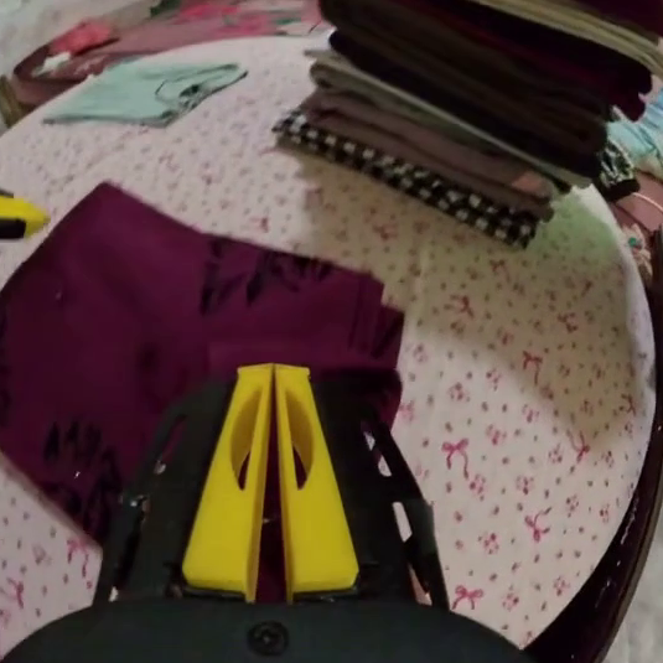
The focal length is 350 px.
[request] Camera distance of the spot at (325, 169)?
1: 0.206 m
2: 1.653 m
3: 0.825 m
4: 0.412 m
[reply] 4
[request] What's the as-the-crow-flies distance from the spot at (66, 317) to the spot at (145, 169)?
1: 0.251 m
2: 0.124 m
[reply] 1
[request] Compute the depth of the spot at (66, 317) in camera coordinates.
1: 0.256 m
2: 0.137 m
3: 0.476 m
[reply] 1
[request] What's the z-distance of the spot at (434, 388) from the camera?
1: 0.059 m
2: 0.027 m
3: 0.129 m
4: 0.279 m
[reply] 4
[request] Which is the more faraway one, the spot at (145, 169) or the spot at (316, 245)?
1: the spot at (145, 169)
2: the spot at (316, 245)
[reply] 1
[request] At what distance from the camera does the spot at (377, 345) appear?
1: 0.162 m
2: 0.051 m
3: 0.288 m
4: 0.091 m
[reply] 3
